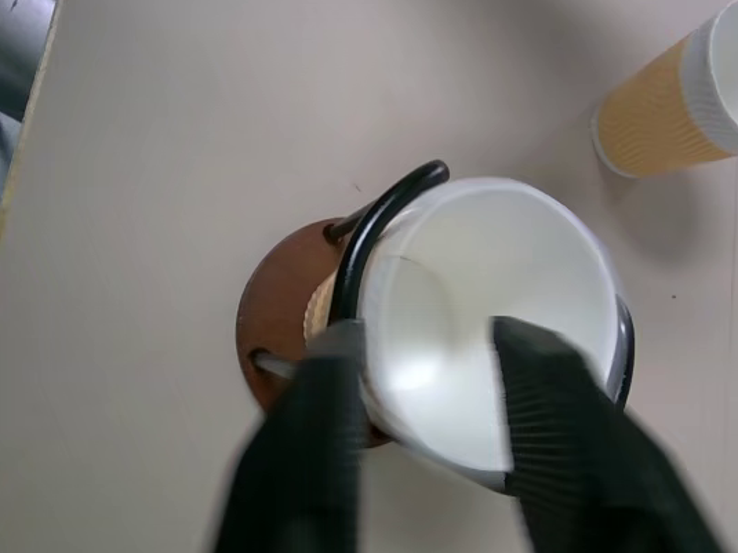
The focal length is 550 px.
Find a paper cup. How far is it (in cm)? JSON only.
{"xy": [661, 109], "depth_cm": 26.7}
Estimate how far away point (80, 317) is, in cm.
22.3
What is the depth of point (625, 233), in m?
0.326
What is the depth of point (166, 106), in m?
0.243
